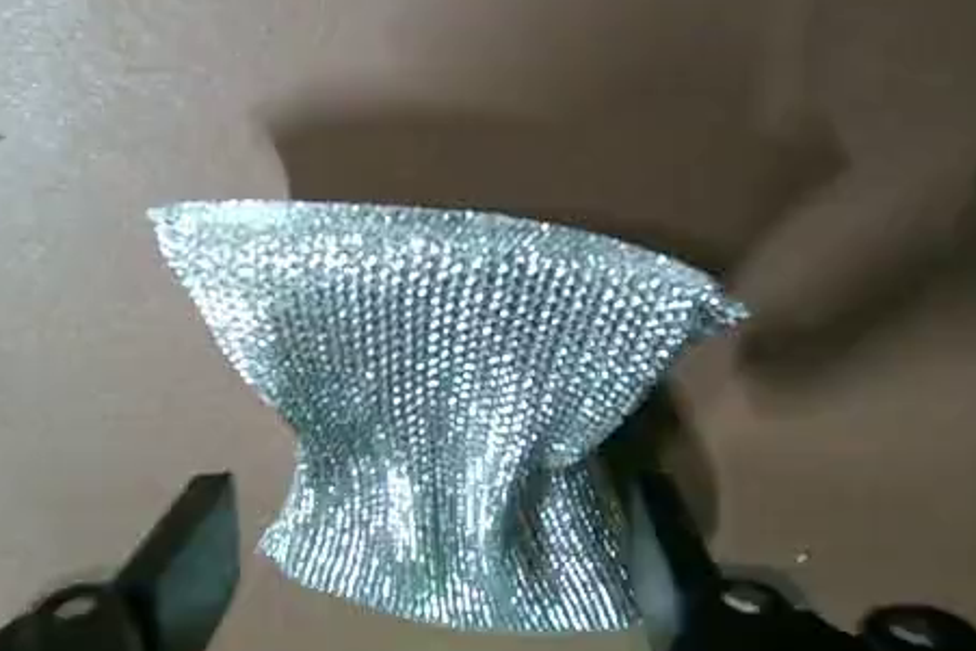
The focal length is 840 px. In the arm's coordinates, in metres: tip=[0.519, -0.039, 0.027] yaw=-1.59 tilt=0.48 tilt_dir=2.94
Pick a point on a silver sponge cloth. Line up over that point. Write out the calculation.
Silver sponge cloth: pixel (449, 403)
Where the gripper would land: (442, 481)
Gap right in the image ≈ 0.002 m
Gap up in the image ≈ 0.021 m
Image right, in the arm's axes = (cos(yaw), sin(yaw)) = (cos(-1.59), sin(-1.59)) = (-0.019, -1.000)
Image up, in the arm's axes = (-sin(yaw), cos(yaw)) = (1.000, -0.019)
Move = gap right × image right + gap up × image up = 0.002 × (-0.019, -1.000) + 0.021 × (1.000, -0.019) = (0.021, -0.002) m
Goal = tip + move = (0.519, -0.039) + (0.021, -0.002) = (0.540, -0.041) m
Length of the move = √(0.021² + (-0.002)²) = 0.021 m
Lined up before the move (within 0.02 m)? 0.021 ≥ 0.02, so no
